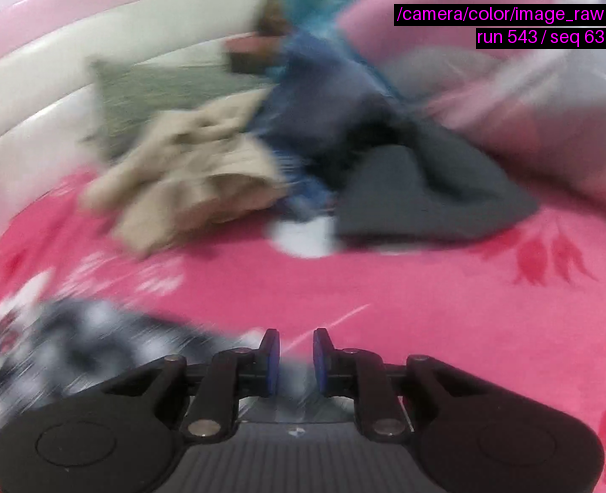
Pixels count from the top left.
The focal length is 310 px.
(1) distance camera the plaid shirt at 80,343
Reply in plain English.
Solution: Depth: 17.4 cm.
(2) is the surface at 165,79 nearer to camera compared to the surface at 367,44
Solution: No
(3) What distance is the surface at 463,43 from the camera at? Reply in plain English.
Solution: Approximately 27.2 cm.
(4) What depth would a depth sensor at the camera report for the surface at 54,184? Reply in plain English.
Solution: I'd estimate 56.5 cm.
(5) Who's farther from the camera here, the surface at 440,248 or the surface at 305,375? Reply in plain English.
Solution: It would be the surface at 440,248.
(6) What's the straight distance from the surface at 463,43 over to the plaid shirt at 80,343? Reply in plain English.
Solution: That's roughly 46.3 cm.
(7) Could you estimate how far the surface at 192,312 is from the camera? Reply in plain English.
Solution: The surface at 192,312 sits about 24.1 cm away.
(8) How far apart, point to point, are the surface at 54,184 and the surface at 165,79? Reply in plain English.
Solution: About 35.9 cm.
